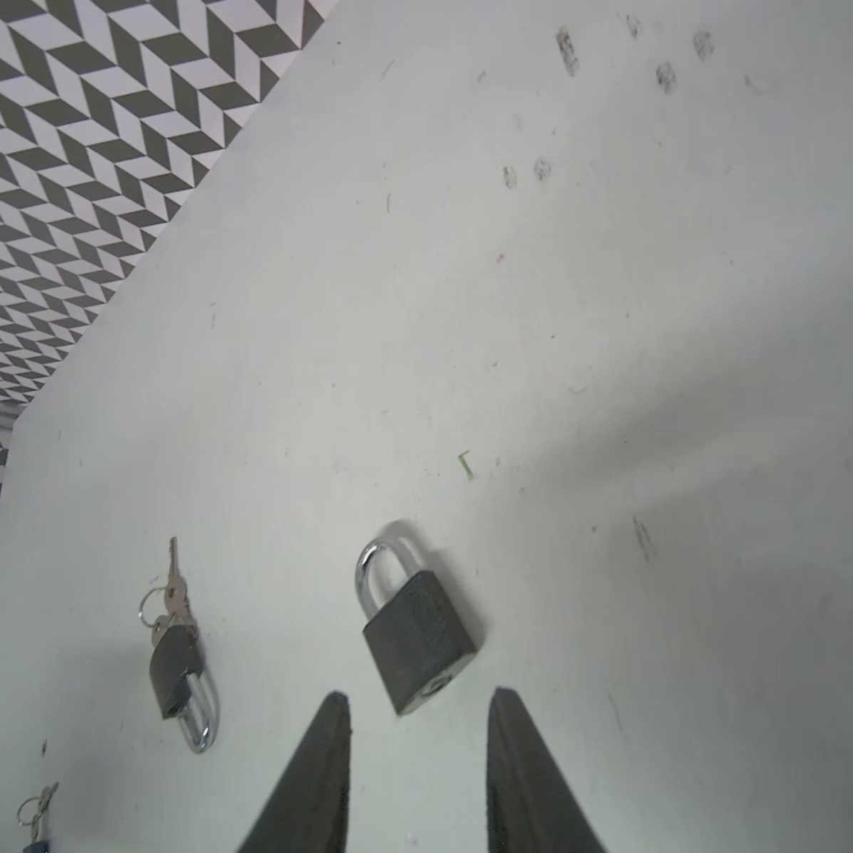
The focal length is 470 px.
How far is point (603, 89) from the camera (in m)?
0.15
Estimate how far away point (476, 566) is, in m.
0.15
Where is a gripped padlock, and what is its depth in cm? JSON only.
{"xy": [418, 637], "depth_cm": 14.5}
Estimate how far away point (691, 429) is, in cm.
11.5
